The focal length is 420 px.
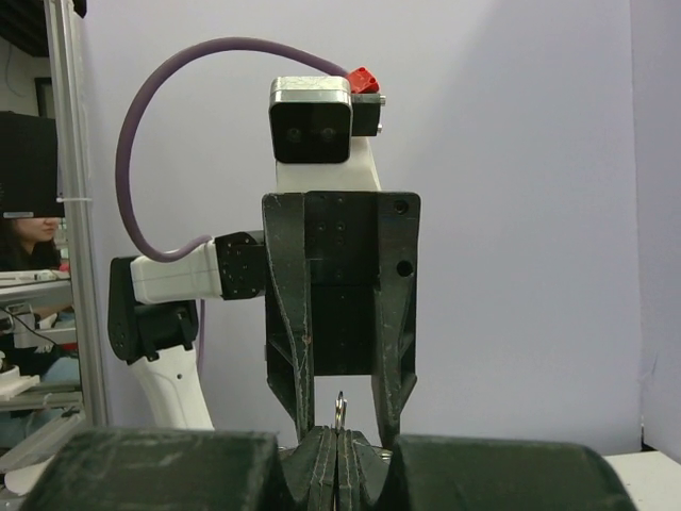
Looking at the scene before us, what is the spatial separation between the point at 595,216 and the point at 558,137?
153 millimetres

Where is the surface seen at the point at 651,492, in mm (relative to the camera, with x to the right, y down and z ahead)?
(478, 364, 634)

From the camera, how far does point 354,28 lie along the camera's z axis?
2.164 ft

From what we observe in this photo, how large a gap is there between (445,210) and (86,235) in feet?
1.900

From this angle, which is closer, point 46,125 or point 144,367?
point 144,367

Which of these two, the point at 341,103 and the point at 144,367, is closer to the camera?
the point at 341,103

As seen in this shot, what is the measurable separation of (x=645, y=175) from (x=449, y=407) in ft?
1.690

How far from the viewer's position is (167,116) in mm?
664

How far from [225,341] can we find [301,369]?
0.566m

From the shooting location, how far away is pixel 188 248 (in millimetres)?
444

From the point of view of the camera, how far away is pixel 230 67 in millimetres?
660

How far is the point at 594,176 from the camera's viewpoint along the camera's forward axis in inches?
27.90

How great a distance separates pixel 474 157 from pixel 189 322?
20.08 inches

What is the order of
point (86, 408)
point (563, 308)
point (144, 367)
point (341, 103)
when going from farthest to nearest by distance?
point (563, 308) → point (86, 408) → point (144, 367) → point (341, 103)

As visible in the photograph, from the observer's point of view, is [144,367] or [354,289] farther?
[144,367]

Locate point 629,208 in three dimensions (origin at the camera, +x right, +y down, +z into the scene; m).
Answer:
(0.505, -0.080, 0.719)

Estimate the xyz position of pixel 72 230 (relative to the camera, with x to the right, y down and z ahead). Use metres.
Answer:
(-0.413, -0.036, 0.644)

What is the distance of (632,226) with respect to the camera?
0.723 meters

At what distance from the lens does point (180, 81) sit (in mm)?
659

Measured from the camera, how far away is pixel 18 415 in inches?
35.70

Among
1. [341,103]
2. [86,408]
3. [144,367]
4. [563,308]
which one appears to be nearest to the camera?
[341,103]

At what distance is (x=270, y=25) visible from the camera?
0.654 metres

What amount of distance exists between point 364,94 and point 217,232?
1.661 feet
